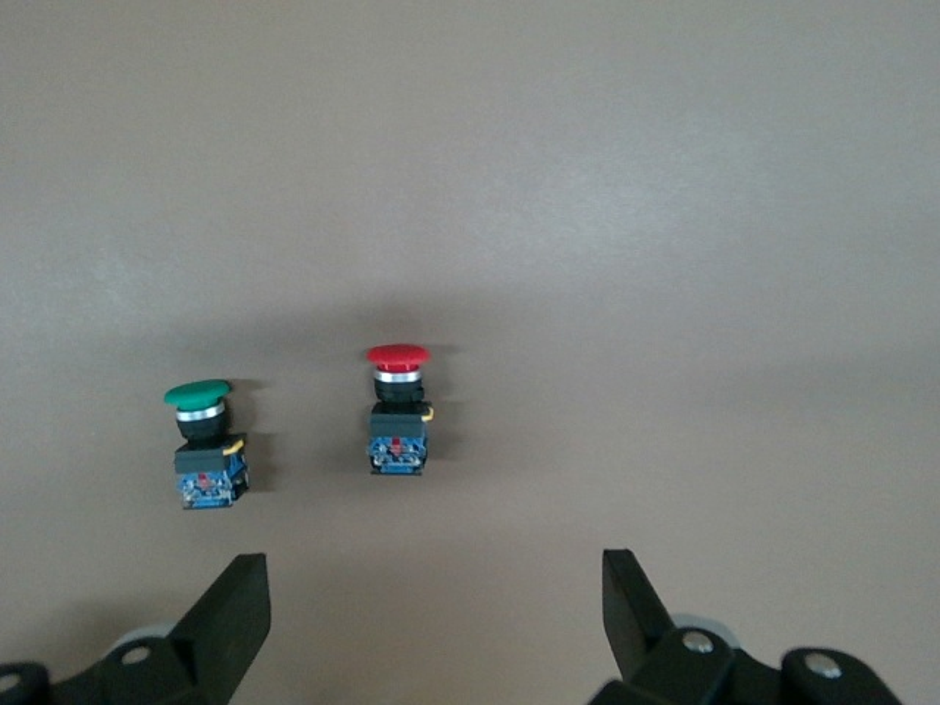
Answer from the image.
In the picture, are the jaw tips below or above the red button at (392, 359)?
below
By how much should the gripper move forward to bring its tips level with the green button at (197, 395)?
0.187 m
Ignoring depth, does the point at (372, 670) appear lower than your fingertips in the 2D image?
yes
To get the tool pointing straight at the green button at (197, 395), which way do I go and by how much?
0.156 m left, then 0.013 m up
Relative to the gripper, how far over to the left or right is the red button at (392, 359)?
0.035 m left
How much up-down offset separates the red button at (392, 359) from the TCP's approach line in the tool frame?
0.037 m up
